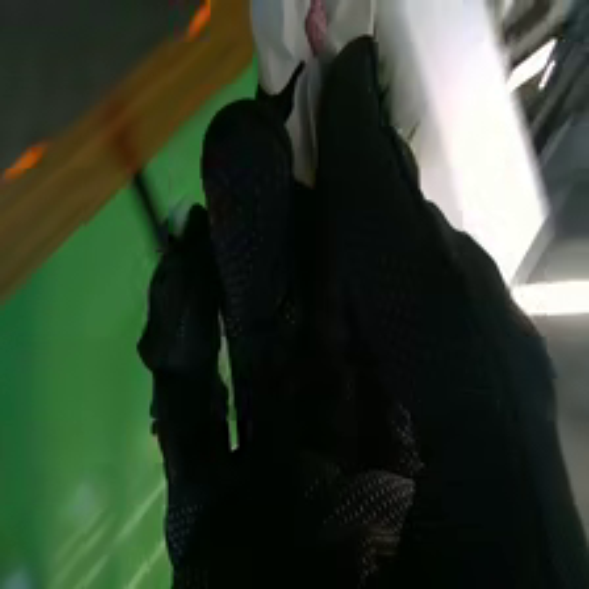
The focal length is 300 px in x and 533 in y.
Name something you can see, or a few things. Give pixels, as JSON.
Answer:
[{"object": "white flower", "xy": [280, 40]}]

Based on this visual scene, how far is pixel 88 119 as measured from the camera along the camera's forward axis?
0.775ft
